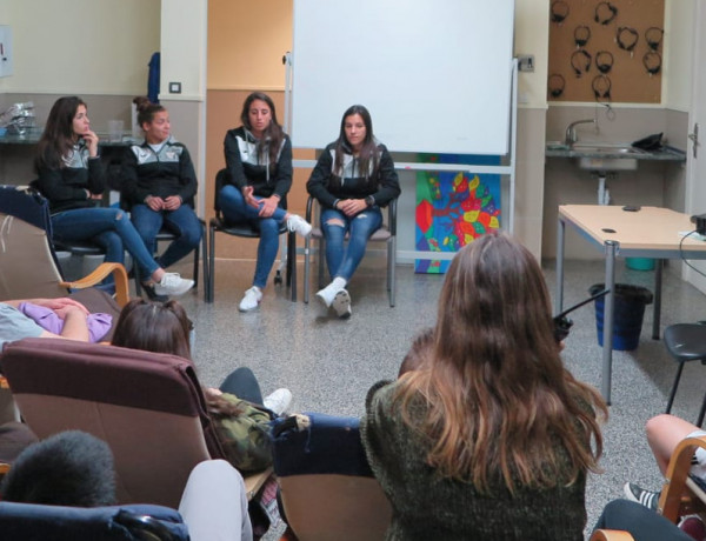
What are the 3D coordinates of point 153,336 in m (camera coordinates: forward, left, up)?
(2.55, 0.48, -0.16)

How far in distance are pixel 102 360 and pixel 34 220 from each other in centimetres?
229

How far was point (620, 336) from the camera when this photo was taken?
5234 mm

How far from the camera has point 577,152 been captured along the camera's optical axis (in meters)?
7.41

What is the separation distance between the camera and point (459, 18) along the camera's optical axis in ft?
22.5

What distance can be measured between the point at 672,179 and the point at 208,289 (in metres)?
3.49

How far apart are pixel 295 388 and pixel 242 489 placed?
2409 millimetres

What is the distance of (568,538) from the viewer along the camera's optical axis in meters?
1.87

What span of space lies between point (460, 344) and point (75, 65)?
6540 mm

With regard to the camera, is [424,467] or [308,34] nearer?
[424,467]

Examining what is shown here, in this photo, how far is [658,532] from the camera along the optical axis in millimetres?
2035

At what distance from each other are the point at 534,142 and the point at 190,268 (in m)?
2.50

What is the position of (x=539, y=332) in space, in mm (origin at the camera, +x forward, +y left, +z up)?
(1898, -335, -111)

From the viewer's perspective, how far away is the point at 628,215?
5.25 meters

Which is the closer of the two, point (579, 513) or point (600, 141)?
point (579, 513)

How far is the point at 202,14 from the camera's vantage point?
23.1 feet

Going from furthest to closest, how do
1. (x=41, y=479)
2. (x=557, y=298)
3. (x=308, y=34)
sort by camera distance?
(x=308, y=34) → (x=557, y=298) → (x=41, y=479)

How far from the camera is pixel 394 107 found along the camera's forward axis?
6914mm

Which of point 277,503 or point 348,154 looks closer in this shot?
point 277,503

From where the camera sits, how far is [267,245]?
20.3 feet

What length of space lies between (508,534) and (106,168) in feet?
18.6

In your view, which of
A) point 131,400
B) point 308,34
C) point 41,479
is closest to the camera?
point 41,479

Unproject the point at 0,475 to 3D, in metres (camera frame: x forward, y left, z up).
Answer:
(2.42, 0.81, -0.47)
